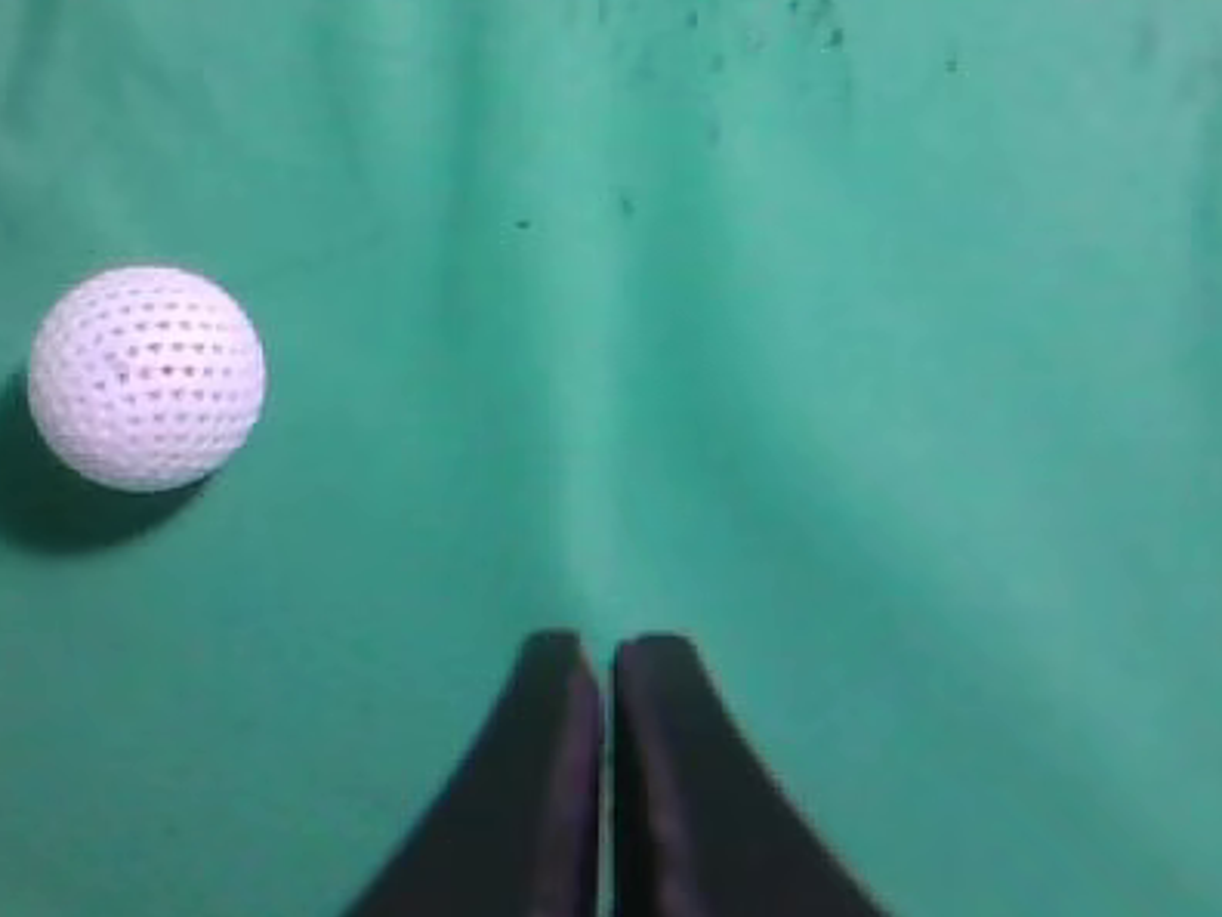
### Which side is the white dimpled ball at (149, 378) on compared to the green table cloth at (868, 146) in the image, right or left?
left

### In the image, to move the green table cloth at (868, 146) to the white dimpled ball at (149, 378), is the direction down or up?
down

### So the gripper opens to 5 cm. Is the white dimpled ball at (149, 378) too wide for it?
no

